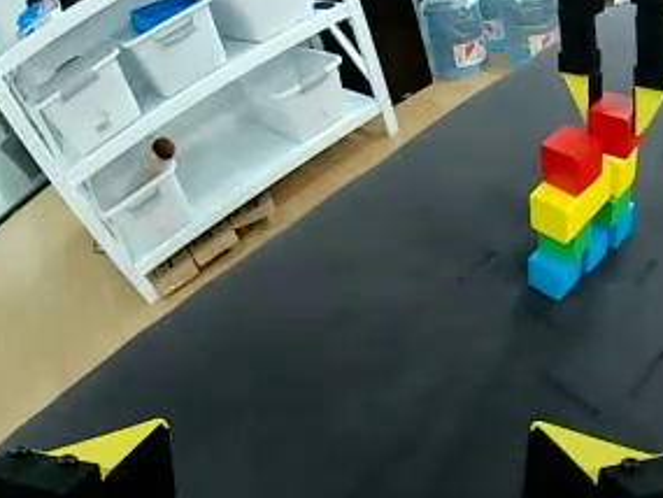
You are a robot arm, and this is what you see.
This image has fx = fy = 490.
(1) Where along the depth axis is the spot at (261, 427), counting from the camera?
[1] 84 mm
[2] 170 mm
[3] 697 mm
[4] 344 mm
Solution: 4
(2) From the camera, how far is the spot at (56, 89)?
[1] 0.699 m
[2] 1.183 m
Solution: 2
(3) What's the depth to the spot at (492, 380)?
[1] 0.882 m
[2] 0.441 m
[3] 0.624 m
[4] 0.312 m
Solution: 4
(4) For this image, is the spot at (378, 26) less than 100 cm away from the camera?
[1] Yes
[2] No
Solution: 2
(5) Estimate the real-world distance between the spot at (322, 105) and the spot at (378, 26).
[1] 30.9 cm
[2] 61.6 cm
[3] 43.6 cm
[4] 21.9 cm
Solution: 3
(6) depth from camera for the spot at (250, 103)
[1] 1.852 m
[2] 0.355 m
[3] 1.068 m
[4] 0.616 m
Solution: 1
